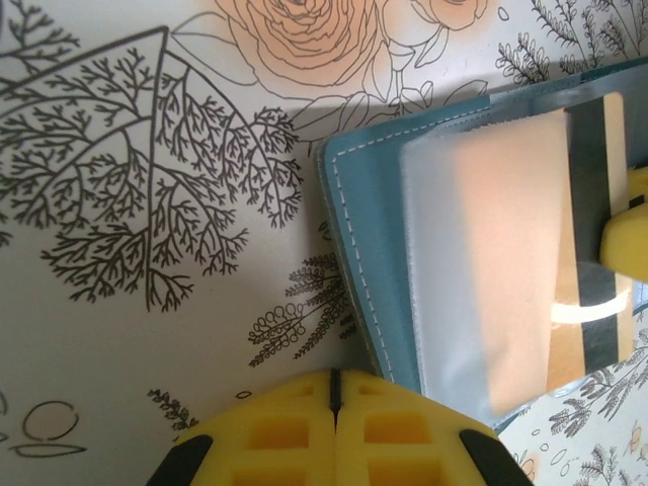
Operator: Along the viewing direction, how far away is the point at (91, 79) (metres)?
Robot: 0.061 metres
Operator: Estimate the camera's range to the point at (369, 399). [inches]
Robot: 2.9 inches
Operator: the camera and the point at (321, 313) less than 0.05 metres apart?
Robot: Nope
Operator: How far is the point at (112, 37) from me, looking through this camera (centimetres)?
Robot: 6.1 centimetres
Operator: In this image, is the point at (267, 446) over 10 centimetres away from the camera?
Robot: Nope
